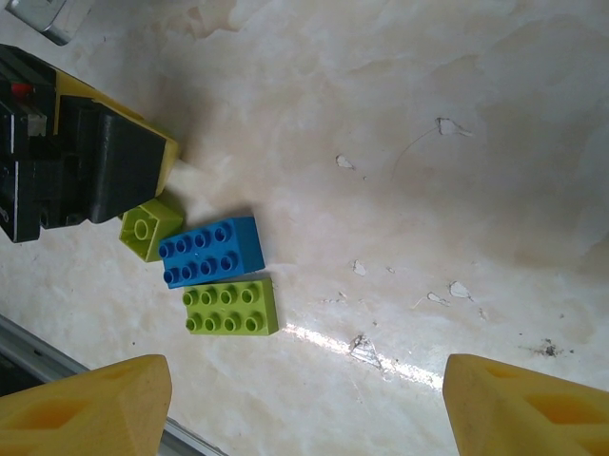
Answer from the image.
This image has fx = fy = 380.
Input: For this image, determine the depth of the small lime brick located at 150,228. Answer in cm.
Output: 23.8 centimeters.
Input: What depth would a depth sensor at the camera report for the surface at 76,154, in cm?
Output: 17.3 centimeters.
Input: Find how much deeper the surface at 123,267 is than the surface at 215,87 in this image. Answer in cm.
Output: 5.7 centimeters.
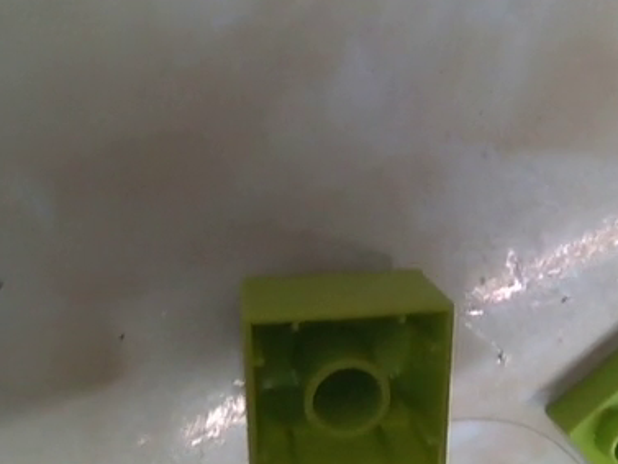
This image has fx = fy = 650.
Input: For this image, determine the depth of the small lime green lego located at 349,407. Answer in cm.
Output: 10.2 centimeters.
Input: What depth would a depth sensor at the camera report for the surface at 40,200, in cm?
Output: 10.7 centimeters.
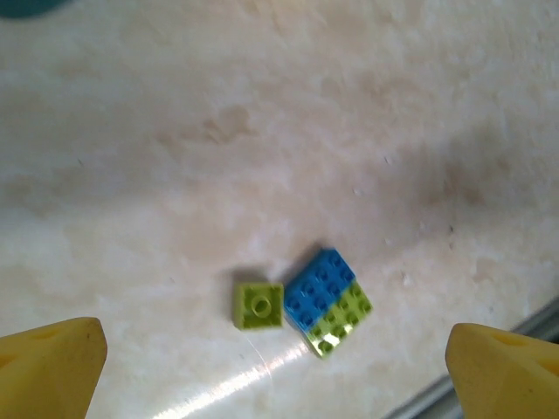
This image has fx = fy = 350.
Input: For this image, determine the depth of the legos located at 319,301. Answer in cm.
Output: 26.0 centimeters.
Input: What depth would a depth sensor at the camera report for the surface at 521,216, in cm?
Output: 40.3 centimeters.
